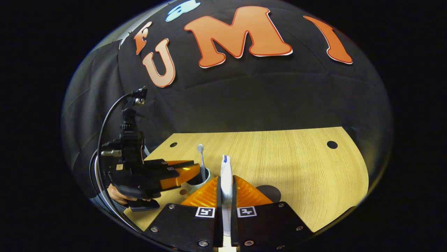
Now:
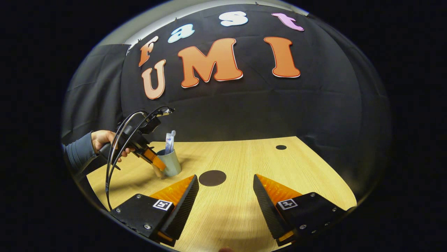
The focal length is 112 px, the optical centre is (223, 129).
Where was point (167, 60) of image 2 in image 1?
[170, 39]
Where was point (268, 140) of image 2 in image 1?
[315, 131]
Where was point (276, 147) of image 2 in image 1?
[327, 144]
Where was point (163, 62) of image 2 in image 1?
[165, 41]
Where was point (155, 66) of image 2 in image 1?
[156, 49]
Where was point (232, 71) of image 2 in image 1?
[276, 45]
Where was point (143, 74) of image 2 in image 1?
[143, 61]
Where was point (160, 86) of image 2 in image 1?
[169, 70]
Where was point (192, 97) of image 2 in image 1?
[219, 79]
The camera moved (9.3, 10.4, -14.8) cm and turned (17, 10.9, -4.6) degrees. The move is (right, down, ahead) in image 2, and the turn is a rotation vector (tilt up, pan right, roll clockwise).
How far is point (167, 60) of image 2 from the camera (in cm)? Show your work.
Match in image 1: (170, 39)
Lens distortion: too large to triangulate
Depth by eye: about 52.8 cm
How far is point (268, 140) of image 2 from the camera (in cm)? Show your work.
Match in image 1: (315, 131)
Lens distortion: too large to triangulate
Depth by eye: about 57.8 cm
